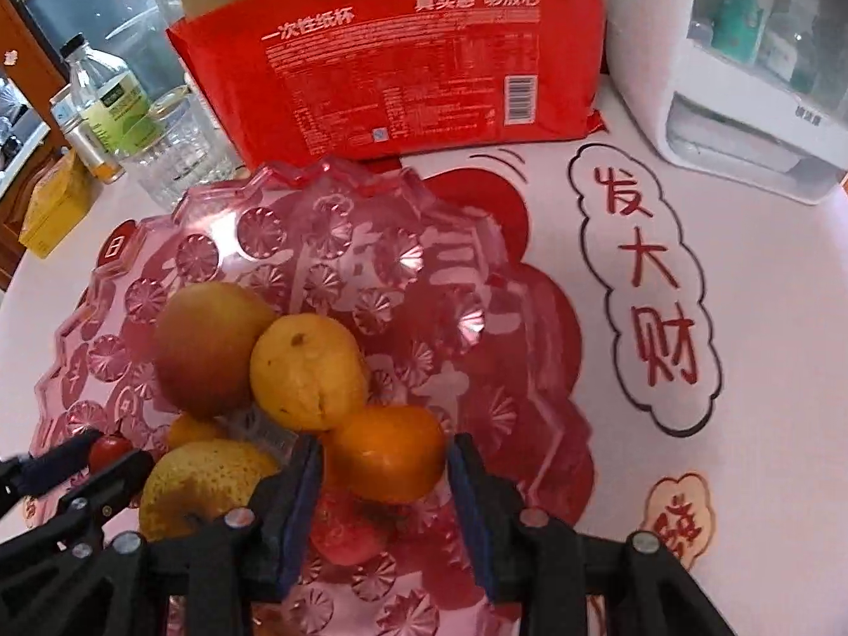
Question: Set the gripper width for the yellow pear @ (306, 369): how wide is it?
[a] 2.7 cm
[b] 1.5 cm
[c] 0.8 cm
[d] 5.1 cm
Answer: [d] 5.1 cm

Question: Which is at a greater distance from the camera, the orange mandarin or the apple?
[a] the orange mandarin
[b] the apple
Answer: [b] the apple

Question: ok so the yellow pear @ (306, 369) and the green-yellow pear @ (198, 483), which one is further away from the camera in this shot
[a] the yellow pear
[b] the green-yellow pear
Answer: [a] the yellow pear

